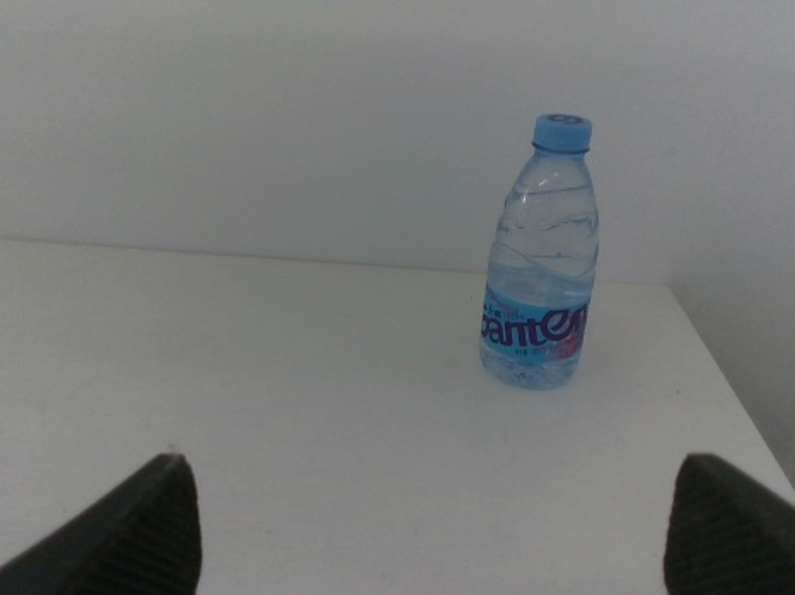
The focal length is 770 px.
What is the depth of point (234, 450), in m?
0.42
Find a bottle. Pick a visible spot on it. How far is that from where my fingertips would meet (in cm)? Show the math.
Where the fingertips would meet: pixel (436, 510), depth ≈ 11.9 cm
Bottle: pixel (543, 254), depth ≈ 44.7 cm
Ahead = object depth - fingertip depth = 44.7 - 11.9 = 32.8 cm
Right of the fingertips ≈ 8.0 cm
Down from the fingertips ≈ -6.1 cm
Total distance = √(ahead² + right² + down²) = √(32.8² + 8.0² + (-6.1)²) = 34.3 cm
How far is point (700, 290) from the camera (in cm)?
65.1
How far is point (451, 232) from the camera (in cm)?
64.1
